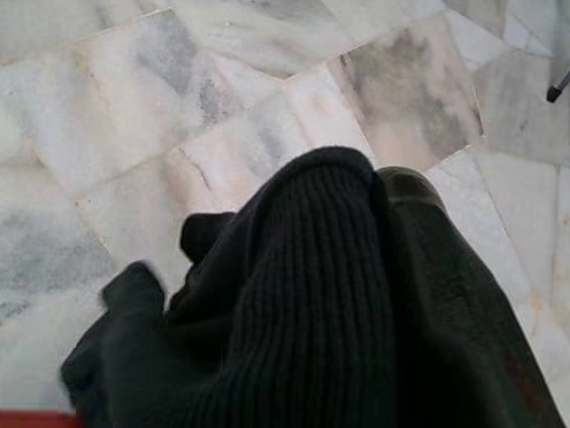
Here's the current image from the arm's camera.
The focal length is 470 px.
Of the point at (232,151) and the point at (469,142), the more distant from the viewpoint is the point at (469,142).
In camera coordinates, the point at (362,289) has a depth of 6.0 centimetres.
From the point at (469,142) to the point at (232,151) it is 51.6 centimetres.
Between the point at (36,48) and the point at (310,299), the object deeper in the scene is the point at (36,48).
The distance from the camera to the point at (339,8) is 103.1 centimetres.
